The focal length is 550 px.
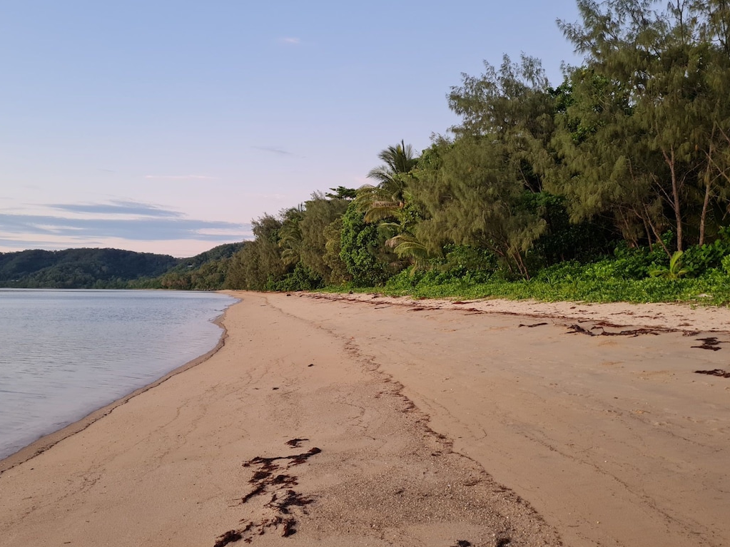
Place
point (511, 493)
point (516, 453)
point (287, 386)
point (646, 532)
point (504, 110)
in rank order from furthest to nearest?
point (504, 110), point (287, 386), point (516, 453), point (511, 493), point (646, 532)

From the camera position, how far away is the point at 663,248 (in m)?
18.2

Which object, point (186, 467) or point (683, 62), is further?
point (683, 62)

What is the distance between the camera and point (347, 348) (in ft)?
32.1

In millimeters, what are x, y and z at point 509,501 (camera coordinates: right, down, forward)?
(792, 1251, 3011)

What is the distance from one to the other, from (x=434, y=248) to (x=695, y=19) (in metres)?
11.4

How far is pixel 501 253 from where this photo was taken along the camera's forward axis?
73.2 feet

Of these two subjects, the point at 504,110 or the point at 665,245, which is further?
the point at 504,110

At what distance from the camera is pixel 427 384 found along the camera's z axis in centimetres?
625

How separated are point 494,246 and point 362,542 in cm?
2023

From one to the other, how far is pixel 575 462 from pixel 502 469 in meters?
0.49

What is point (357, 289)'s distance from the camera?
33.8 m

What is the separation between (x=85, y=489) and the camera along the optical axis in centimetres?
378

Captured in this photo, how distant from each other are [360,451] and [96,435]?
10.0 feet

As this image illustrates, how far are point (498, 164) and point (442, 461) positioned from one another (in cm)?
1899

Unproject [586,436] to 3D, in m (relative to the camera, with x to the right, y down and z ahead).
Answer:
(1.63, 1.20, 4.08)

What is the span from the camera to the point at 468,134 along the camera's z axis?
24306 millimetres

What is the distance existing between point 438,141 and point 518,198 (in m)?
6.51

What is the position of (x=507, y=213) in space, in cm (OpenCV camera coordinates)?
(528, -222, 2066)

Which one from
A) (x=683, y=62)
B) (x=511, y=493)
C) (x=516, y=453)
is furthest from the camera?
(x=683, y=62)

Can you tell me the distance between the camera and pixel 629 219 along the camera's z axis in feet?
64.9

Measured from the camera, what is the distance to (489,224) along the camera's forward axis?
67.2 feet

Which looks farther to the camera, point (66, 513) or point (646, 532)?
point (66, 513)
